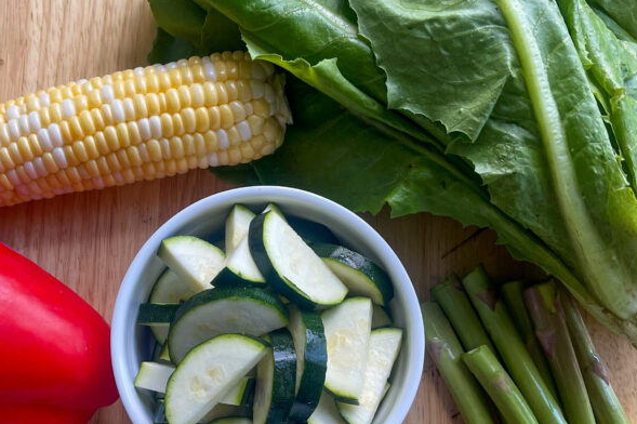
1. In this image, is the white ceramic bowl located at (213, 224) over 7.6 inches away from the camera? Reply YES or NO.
YES.
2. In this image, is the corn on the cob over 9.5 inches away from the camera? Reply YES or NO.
YES.
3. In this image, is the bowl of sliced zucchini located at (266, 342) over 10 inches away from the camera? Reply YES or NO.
YES.
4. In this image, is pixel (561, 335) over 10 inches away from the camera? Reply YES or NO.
YES.
